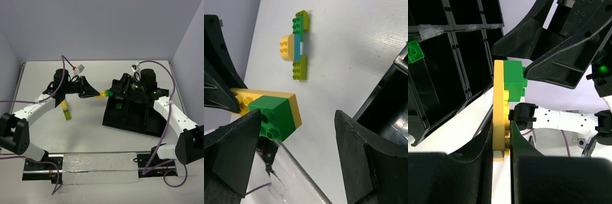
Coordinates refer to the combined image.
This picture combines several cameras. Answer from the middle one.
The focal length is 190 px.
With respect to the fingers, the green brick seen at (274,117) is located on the left.
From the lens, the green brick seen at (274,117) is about 0.15 m away.
